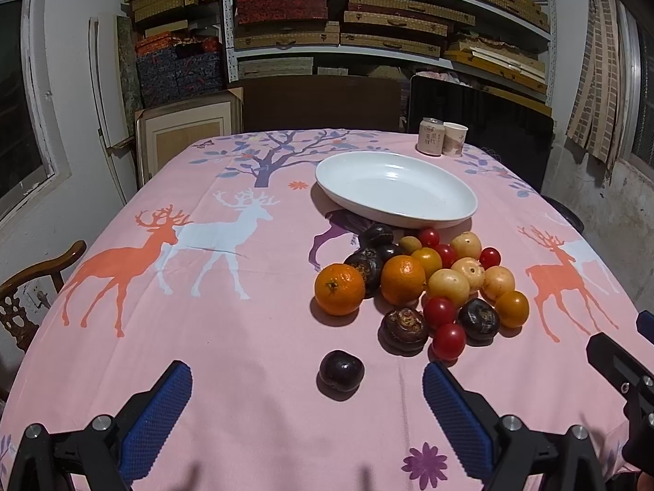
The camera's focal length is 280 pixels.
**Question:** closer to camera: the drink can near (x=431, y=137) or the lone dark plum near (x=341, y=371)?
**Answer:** the lone dark plum

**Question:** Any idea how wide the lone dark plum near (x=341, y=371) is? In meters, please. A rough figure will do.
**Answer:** 0.03 meters

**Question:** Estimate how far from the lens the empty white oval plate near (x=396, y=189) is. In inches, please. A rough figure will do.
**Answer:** 17 inches

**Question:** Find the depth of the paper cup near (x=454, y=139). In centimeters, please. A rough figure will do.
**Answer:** 57 centimeters

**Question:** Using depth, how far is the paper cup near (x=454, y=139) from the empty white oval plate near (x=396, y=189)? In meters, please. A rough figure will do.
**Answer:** 0.33 meters

